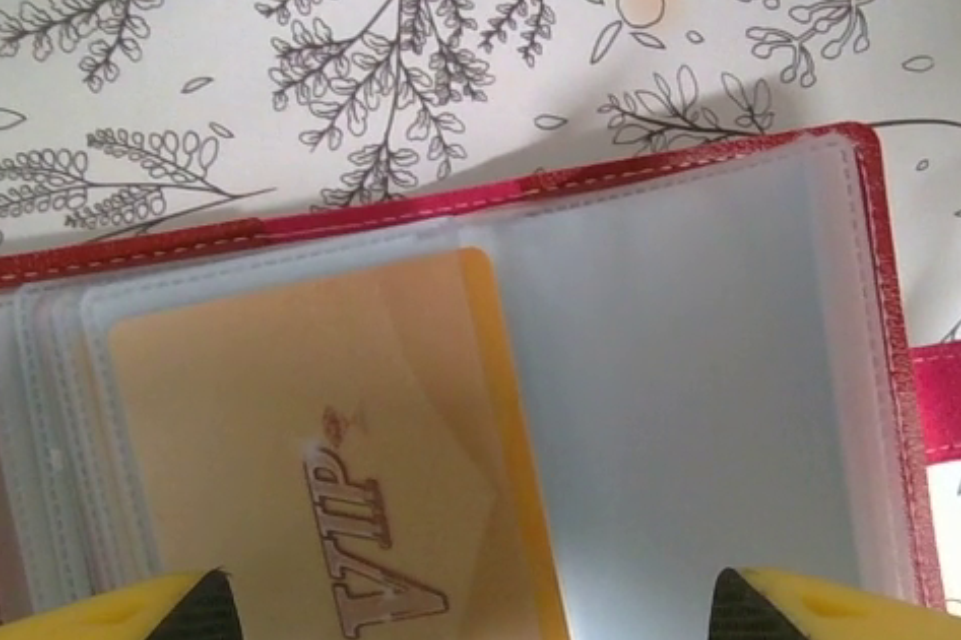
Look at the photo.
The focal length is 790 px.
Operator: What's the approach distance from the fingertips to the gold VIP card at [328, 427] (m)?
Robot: 0.025 m.
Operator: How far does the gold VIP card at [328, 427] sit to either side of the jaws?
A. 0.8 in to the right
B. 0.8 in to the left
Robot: B
